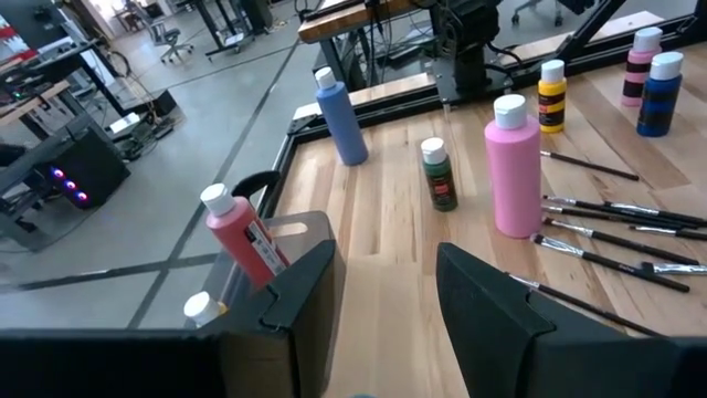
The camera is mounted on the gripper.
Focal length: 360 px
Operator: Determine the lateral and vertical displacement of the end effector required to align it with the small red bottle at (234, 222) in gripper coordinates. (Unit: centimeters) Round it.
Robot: left by 14 cm / down by 10 cm
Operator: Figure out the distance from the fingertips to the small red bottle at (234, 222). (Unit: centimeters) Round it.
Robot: 31 cm
